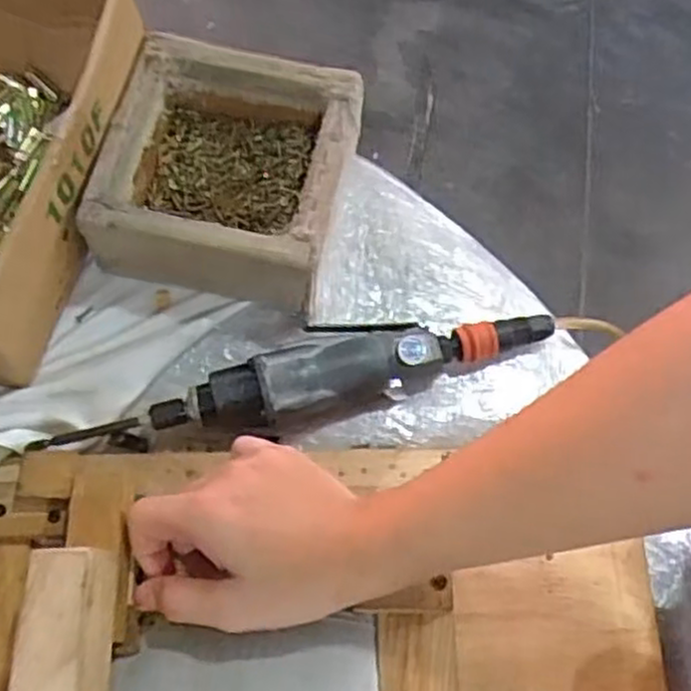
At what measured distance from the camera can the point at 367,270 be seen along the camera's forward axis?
0.609 m

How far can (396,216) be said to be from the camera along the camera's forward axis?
631 millimetres

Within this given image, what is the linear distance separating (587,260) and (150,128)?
1052 mm

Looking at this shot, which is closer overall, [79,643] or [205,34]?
[79,643]

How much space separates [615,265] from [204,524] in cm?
121.6

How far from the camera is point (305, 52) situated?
1.875m

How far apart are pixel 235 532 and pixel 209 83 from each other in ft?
1.176

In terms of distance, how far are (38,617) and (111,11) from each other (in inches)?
15.61

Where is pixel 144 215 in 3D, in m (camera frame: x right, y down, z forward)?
(-0.135, -0.088, 0.536)

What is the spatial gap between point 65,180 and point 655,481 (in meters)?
0.408

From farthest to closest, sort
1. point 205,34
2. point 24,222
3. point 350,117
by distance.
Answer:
point 205,34, point 350,117, point 24,222

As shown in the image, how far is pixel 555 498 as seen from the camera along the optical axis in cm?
34.2

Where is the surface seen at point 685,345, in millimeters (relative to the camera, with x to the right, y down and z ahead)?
(133, 0, 304)

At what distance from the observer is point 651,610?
0.504 m

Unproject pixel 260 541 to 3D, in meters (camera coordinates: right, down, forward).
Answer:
(-0.044, 0.102, 0.410)

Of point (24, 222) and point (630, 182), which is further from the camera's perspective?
point (630, 182)

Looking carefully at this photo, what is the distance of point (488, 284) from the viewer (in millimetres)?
611

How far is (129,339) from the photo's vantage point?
1.885 ft

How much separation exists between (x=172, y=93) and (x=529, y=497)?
0.421m

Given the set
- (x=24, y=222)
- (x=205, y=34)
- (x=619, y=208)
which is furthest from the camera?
(x=205, y=34)

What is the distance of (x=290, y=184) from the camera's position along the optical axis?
61.2cm

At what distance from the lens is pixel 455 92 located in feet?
5.582

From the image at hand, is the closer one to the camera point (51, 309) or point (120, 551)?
point (120, 551)
